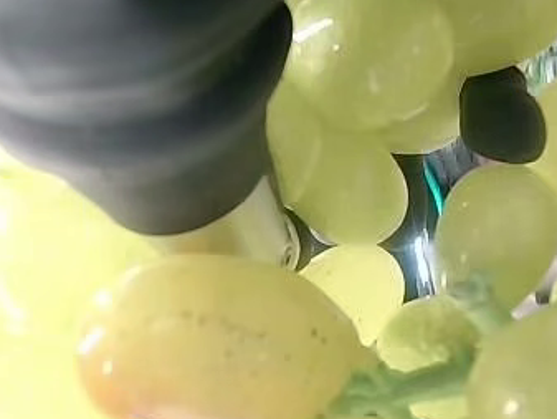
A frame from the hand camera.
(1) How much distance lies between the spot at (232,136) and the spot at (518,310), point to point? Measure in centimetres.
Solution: Approximately 5.6 centimetres.
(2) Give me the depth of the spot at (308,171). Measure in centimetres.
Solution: About 8.6 centimetres.
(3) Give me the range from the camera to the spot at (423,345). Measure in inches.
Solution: About 3.3 inches from the camera.
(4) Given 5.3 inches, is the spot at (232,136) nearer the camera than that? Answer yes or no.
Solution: Yes.
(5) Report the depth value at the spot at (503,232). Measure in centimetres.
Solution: Roughly 7.9 centimetres.
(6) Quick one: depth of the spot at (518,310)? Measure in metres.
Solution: About 0.084 metres.
